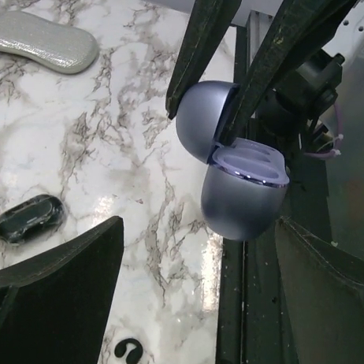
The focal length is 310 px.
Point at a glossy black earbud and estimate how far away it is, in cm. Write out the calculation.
Pixel: (29, 218)
Edge pixels: (21, 203), (38, 236)
Apparent size = √((38 − 21)² + (236 − 203)²) = 37 px
Real size ≈ 3.9 cm
Distance from the camera = focal length × real size ÷ apparent size = 310 × 3.9 ÷ 37 = 32.7 cm
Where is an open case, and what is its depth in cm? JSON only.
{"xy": [242, 199], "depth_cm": 9.4}
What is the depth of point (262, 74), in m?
0.100
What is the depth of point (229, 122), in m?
0.108
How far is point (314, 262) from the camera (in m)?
0.098
